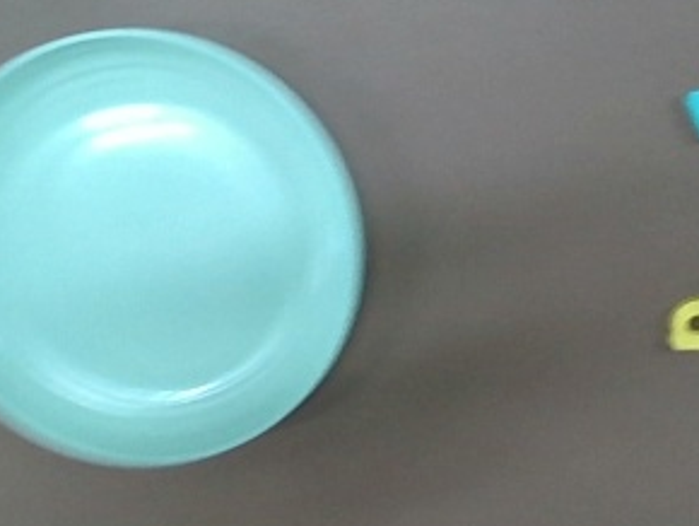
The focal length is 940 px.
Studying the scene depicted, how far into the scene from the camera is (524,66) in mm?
433

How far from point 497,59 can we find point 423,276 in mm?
107

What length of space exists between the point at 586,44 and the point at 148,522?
315 millimetres

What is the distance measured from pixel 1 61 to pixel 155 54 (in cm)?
7.4

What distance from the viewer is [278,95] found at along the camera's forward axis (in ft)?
1.345

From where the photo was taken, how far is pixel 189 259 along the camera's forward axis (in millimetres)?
440

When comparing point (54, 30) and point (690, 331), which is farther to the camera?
point (690, 331)

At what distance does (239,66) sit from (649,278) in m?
0.219

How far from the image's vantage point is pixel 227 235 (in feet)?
1.438

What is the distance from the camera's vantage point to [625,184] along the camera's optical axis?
1.454ft

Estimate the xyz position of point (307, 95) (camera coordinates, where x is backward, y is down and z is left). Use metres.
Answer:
(-0.434, -0.077, 0.019)

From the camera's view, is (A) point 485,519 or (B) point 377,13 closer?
(B) point 377,13

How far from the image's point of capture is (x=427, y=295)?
45.1 centimetres

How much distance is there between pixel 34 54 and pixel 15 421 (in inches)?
6.57

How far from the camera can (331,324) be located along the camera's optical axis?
1.413 feet

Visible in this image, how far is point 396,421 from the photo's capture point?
462 mm

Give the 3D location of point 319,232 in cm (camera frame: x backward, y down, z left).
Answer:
(-43.1, -1.4, 1.4)

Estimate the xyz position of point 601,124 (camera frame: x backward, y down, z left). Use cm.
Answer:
(-43.8, -6.5, -11.8)

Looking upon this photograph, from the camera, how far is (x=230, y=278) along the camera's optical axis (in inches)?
17.39

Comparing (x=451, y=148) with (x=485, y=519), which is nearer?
(x=451, y=148)

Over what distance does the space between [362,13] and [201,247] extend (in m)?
0.130
